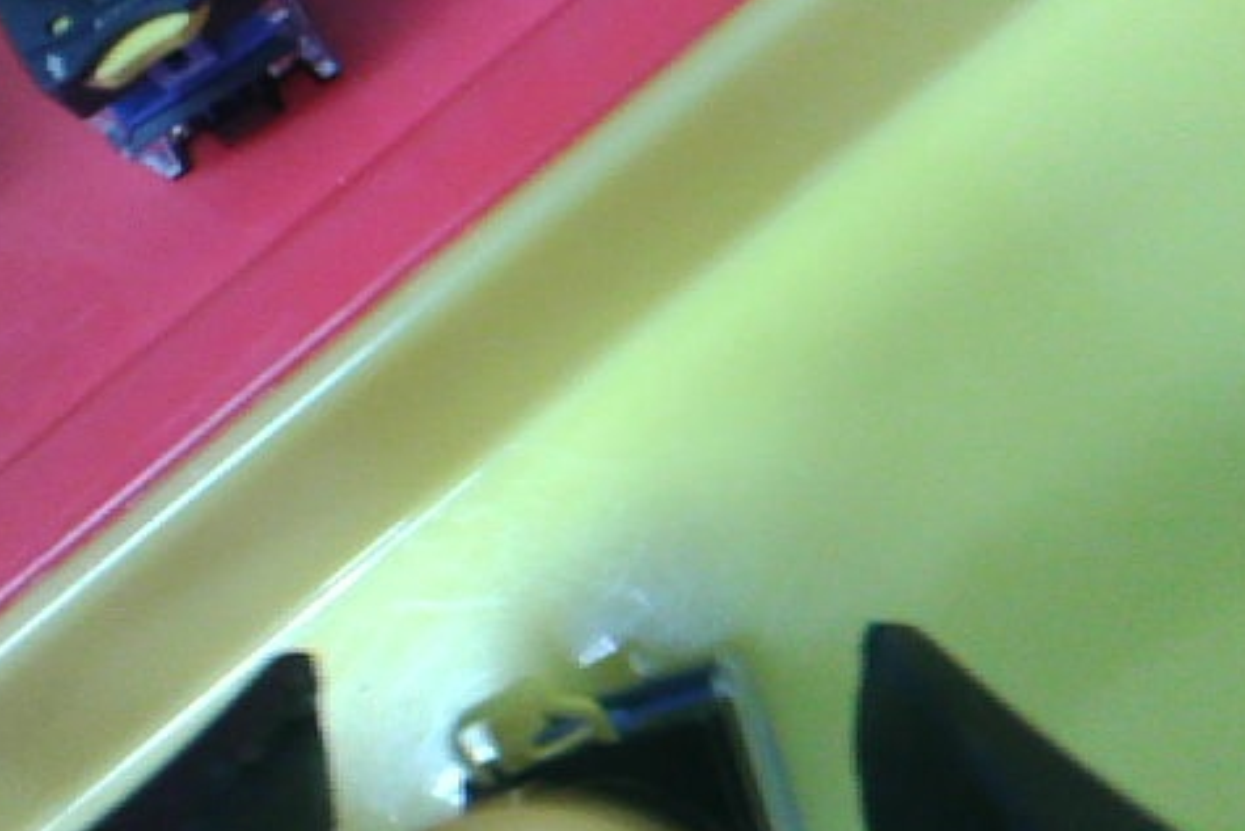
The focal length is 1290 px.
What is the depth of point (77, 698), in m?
0.166
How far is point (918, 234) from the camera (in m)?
0.175
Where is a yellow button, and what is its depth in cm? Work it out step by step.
Position in the image: (163, 35)
Opposite edges: (91, 83), (206, 5)
Apparent span = sqrt((206 - 91)^2 + (83 - 5)^2) = 139 px
Physical span ≈ 1.6 cm
Depth = focal length * physical span / apparent span = 1290 * 1.6 / 139 = 14.8 cm
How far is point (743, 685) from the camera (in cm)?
16.7
